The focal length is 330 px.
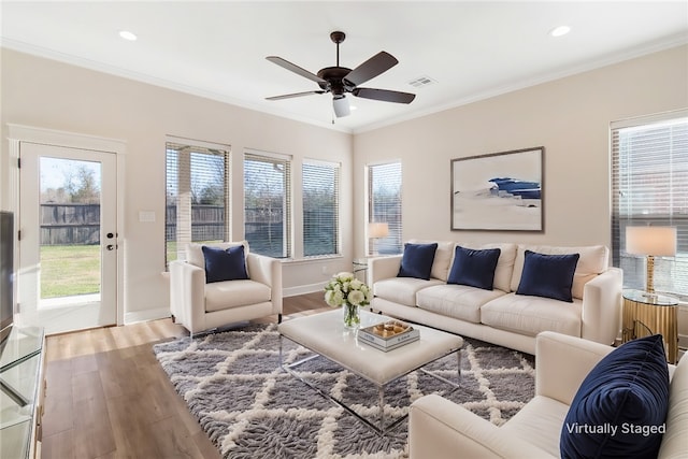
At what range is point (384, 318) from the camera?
8.52 feet

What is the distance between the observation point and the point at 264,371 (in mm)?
2543

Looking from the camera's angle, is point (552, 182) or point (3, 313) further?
point (552, 182)

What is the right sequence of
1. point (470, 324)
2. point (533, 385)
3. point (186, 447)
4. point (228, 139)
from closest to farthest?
1. point (186, 447)
2. point (533, 385)
3. point (470, 324)
4. point (228, 139)

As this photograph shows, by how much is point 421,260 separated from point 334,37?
2.48 metres

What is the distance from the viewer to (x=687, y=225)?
292 centimetres

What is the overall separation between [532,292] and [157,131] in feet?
14.2

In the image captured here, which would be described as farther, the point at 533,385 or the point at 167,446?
the point at 533,385

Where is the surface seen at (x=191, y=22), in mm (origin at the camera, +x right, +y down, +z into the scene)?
(-1222, -1667, 2682)

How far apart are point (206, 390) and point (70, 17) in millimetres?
3084

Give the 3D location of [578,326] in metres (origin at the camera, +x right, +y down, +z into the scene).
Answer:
(1.74, 0.71, 2.47)

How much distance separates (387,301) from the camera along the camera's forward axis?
3.76m

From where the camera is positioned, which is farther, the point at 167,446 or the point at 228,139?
the point at 228,139

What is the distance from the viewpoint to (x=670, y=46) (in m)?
2.89

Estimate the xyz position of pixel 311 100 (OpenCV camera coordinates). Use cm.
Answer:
(-44, -172, 445)

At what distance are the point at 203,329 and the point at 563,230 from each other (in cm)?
379

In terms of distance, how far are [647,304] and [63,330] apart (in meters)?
5.23

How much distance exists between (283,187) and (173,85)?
192cm

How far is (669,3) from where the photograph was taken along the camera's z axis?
95.4 inches

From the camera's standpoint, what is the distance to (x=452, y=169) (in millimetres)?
4445

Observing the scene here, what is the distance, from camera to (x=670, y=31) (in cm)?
278

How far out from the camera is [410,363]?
1.90 m

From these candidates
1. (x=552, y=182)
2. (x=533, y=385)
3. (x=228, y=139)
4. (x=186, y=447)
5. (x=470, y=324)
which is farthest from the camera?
(x=228, y=139)
